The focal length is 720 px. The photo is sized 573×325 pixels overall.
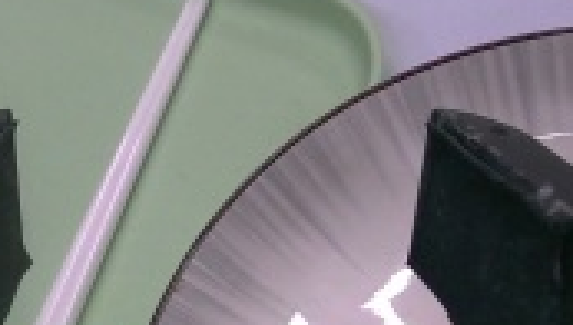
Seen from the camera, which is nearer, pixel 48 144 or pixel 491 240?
pixel 491 240

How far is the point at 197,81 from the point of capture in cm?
22.8

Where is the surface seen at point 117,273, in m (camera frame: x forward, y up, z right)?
(0.199, -0.031, -0.048)

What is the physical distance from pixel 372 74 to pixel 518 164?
0.107m

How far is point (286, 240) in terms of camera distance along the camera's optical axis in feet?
0.568

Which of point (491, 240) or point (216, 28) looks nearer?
point (491, 240)

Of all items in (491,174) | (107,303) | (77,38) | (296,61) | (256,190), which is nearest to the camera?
(491,174)

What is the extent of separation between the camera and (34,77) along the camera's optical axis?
0.824ft

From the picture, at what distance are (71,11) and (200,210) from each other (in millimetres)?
109

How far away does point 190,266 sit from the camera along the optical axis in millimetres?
162

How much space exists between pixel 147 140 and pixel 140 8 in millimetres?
60

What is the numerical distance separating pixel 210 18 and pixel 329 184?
9.1 centimetres

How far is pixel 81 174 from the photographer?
22.2 cm

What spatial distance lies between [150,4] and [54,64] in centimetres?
4.1

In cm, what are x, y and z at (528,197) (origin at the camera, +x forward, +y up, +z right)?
(8.6, -0.4, 2.7)

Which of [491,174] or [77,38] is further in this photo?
[77,38]

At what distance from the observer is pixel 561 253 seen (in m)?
0.080

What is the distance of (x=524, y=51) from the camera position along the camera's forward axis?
167 millimetres

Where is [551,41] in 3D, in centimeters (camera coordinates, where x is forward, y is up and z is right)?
(16.5, 2.6, 5.6)

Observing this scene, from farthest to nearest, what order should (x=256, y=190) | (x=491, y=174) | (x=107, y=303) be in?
(x=107, y=303)
(x=256, y=190)
(x=491, y=174)

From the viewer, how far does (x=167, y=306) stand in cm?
15.8

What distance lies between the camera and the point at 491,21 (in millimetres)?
210
